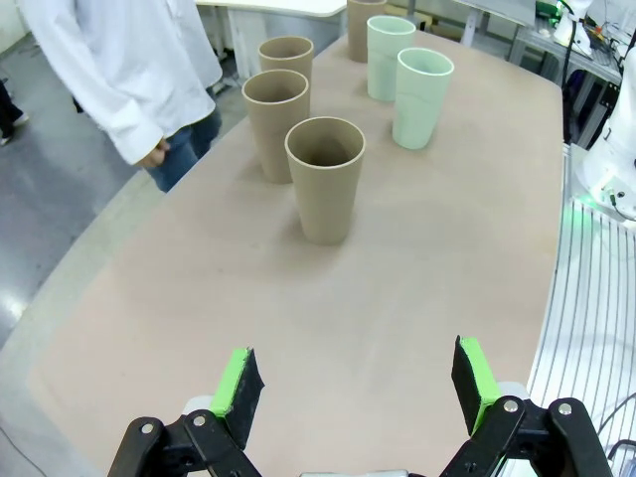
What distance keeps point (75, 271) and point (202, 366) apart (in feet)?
5.119

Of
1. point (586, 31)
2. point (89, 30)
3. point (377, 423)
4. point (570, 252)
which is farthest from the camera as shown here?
point (586, 31)

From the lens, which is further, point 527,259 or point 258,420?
point 527,259

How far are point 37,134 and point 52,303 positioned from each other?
172.2 centimetres

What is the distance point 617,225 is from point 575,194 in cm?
14.9

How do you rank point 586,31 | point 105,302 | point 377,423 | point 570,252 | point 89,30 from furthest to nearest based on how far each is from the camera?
point 586,31 > point 570,252 > point 89,30 > point 105,302 > point 377,423

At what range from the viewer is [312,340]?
42.6cm

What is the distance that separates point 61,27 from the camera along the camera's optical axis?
1.458 feet

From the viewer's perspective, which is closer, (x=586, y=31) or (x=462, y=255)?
(x=462, y=255)

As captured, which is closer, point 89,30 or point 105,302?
point 105,302

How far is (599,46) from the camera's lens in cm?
141.5

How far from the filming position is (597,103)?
143.6 centimetres

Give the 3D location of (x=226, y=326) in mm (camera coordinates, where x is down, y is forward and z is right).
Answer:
(103, 435, -116)

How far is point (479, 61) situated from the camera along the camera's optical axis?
31.77 inches

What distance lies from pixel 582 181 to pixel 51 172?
2.790m

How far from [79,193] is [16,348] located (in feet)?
3.233

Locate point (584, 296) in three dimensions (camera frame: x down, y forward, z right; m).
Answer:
(0.107, 0.594, 0.546)

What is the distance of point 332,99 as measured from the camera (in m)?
0.688

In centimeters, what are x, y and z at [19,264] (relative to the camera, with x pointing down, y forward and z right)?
(11.6, 154.4, -170.8)

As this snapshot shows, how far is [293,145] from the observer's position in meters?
0.405

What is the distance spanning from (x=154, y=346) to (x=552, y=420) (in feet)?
1.466

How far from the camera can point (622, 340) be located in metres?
0.533

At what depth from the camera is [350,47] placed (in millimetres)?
764
